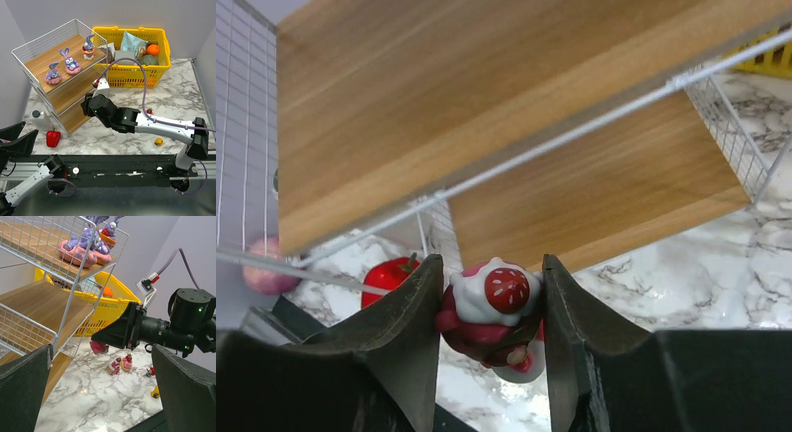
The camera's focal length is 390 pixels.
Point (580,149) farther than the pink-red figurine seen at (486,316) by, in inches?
12.2
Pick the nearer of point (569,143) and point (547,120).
point (547,120)
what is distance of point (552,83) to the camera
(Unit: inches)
6.9
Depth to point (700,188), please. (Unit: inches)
14.4
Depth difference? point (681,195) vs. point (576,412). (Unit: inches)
12.0
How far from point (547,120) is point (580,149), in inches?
10.4
